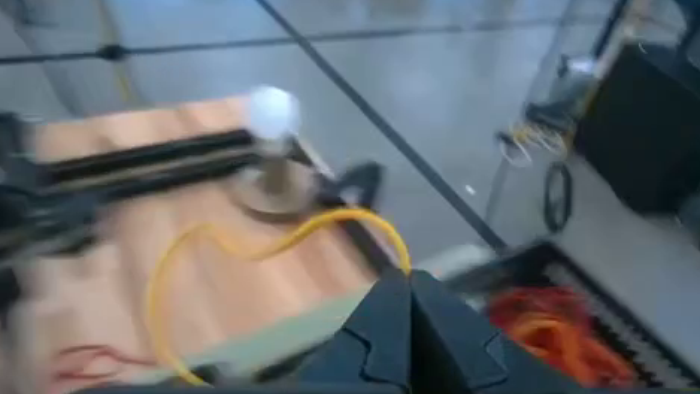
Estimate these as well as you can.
I need the actual distance from the spot at column 418, row 91 to the spot at column 173, row 75, not the on-screen one. (Unit: feet) Tell me briefly. 4.2 feet or so.
I need the actual distance from the spot at column 250, row 278 to the spot at column 430, row 87, not the on-screen one. (Unit: feet) Tell me briefly. 8.0 feet or so.
I need the actual distance from the spot at column 393, row 58 to the spot at column 52, row 354, not the on-screen one. (Unit: feet) Tell me briefly. 9.2 feet or so.
Is it the spot at column 393, row 58 or the spot at column 52, row 354 that's closer to the camera? Tell me briefly. Closer: the spot at column 52, row 354
Along the viewing direction, how far away is the spot at column 173, row 75, in feet? Tell me briefly. About 8.0 feet from the camera.
What's the depth of the spot at column 418, row 91 in this frame, in feet? Tell me briefly. Somewhere near 9.0 feet.
